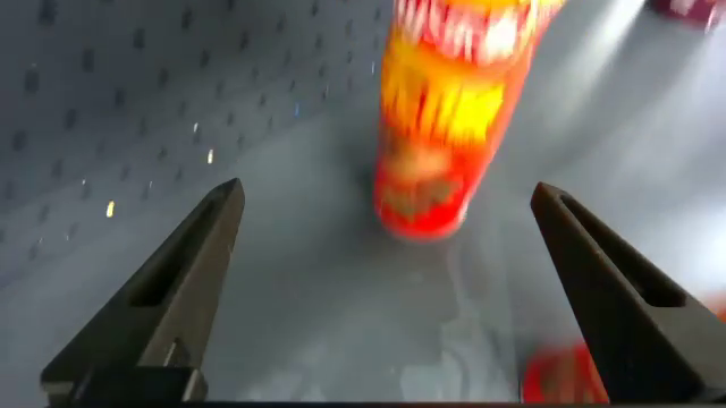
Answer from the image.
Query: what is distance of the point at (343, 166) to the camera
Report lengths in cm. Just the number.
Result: 27.4
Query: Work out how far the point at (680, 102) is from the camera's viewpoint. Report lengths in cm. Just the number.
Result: 29.7
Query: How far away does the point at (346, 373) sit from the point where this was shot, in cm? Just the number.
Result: 20.8
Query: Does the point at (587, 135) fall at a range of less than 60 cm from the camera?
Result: Yes.
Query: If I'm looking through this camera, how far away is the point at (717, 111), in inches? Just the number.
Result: 11.5
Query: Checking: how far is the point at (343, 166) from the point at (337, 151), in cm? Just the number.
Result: 1.4
